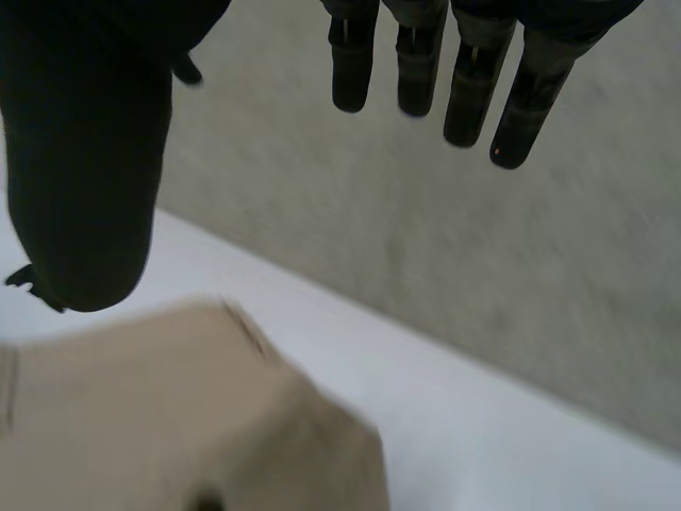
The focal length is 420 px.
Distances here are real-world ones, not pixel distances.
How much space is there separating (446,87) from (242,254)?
43.6 centimetres

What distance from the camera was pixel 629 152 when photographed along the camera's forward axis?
512 mm

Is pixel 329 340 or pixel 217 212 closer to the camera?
pixel 329 340

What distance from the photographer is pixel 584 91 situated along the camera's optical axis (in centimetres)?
52.7

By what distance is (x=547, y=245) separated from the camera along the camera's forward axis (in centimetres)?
56.4

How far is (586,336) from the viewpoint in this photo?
1.814 feet

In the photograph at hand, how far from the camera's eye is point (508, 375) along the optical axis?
1.981ft

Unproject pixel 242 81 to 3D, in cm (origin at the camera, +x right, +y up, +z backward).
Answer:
(-17.2, 31.0, -76.0)

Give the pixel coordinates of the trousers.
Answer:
(161, 427)

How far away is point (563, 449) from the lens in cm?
45.7

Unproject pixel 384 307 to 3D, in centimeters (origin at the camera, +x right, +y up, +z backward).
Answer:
(7.7, -8.9, -68.0)

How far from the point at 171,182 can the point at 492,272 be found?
64.5 cm

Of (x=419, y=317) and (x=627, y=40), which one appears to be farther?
(x=419, y=317)

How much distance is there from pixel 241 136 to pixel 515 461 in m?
0.658

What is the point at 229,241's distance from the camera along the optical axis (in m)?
0.810

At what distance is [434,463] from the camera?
36.4 cm

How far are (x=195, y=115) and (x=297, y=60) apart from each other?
24.6cm

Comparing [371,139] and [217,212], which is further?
[217,212]
